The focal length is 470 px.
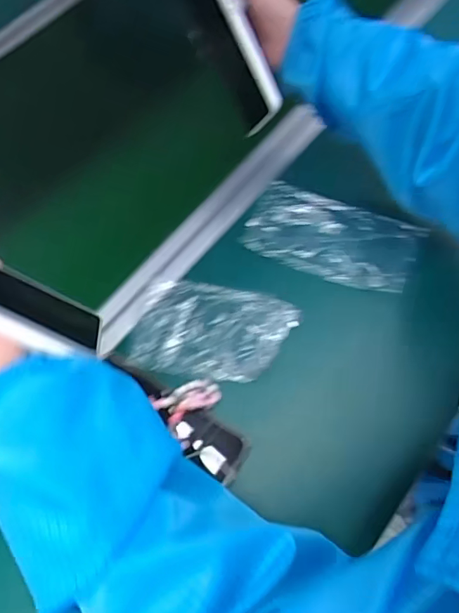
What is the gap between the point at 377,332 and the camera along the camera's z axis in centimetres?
47.5

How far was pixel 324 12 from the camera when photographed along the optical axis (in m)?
0.413

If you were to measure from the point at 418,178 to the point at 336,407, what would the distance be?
0.224 metres

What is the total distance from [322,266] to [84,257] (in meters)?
0.827

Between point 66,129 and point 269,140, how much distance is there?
1.885 ft

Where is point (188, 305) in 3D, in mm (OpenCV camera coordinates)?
(-42, -1, 490)

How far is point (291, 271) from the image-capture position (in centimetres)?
50.1

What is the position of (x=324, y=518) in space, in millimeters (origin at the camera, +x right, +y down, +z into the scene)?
(84, 186, 415)

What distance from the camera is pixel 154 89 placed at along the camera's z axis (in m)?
0.916

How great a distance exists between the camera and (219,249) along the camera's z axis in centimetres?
51.0

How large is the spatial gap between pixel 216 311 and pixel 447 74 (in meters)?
0.294

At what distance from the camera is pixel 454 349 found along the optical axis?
1.511 feet

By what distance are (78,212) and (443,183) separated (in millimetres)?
900

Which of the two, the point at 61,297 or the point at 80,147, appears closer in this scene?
the point at 61,297

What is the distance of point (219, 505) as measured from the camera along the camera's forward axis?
1.030 feet

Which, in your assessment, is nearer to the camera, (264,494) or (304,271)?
(264,494)

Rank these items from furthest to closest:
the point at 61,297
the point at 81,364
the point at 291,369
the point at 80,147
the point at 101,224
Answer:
the point at 101,224, the point at 80,147, the point at 291,369, the point at 61,297, the point at 81,364

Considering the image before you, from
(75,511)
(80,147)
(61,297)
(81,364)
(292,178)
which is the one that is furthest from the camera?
(80,147)

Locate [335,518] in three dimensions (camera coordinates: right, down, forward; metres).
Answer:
(0.093, 0.185, 0.415)

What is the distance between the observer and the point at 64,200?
109.1 cm

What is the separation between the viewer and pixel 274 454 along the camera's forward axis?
438 millimetres

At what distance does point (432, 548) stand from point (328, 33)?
0.400m

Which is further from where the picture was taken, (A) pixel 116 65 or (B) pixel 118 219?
(B) pixel 118 219
